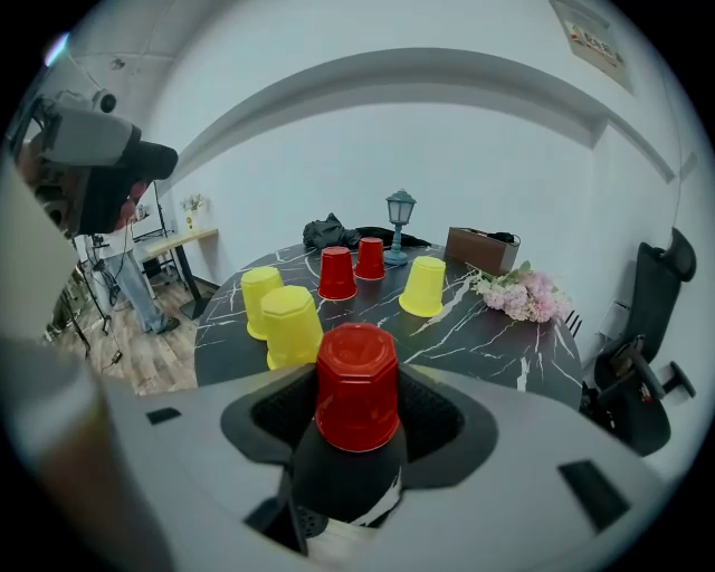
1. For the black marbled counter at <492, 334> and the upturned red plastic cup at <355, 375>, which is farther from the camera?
the black marbled counter
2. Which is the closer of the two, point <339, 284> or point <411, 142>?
point <339, 284>
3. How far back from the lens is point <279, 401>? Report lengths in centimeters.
around 6.8 centimeters
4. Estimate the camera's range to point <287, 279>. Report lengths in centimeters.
around 35.0 centimeters
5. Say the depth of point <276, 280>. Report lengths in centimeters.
around 19.3 centimeters
